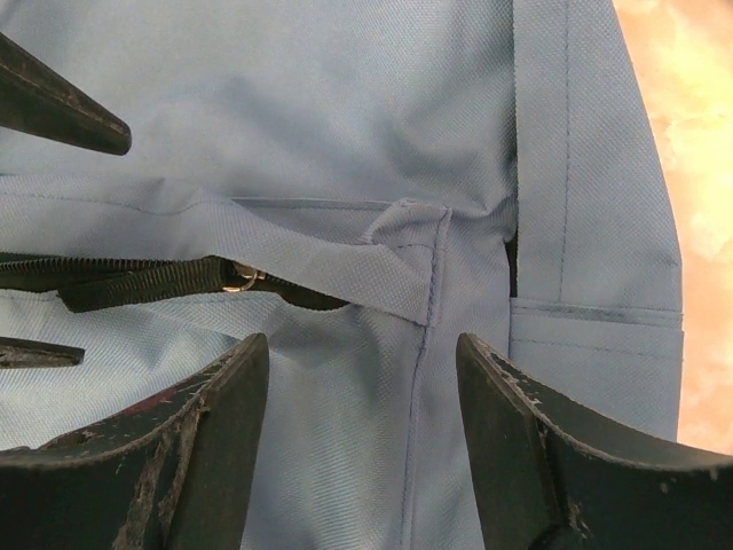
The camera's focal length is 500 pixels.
**Find the real distance, not the image one, between point <411, 307> and point <214, 382>.**
Estimated: 3 inches.

**Quick one: depth of point <545, 204>?**
Close to 7 inches.

**What's nearer the camera in this picture, point <435, 110> or point <361, 296>?**
That would be point <361, 296>.

**Next: point <301, 515> or point <214, 382>, which is closer to the camera?**
Point <214, 382> is in front.

